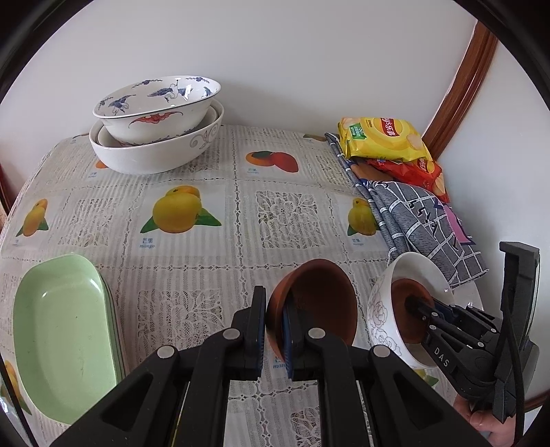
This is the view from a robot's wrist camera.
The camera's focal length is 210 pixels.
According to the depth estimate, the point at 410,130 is 0.304 m from the camera.
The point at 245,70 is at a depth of 0.286 m.
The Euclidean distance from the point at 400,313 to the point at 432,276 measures 0.066 m.
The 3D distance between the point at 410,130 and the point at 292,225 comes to 0.317 m.
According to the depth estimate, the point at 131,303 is 0.154 m from the camera.
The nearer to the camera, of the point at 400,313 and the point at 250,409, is the point at 250,409.
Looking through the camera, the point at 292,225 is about 0.248 m away.
